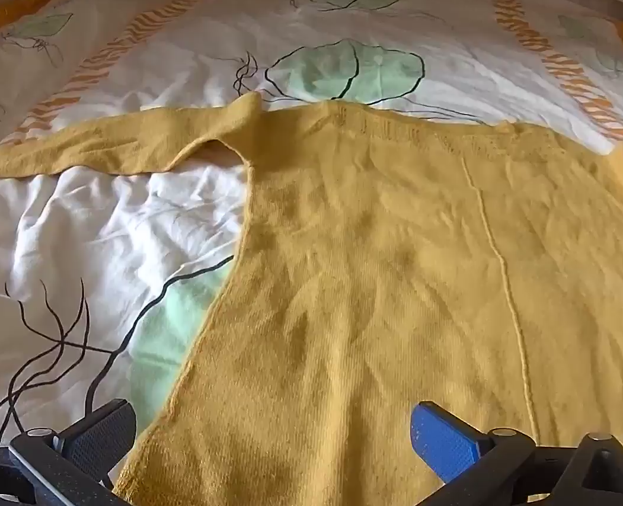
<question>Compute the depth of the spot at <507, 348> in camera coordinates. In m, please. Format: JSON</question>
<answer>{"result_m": 0.253}</answer>
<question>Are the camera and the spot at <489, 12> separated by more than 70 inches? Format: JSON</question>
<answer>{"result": false}</answer>
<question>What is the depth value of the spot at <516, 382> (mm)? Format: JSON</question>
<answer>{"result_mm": 235}</answer>
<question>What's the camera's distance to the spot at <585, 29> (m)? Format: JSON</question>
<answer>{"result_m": 0.954}</answer>
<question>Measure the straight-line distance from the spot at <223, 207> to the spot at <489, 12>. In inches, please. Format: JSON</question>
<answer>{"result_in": 40.6}</answer>
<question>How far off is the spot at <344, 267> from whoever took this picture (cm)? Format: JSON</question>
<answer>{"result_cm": 30.6}</answer>
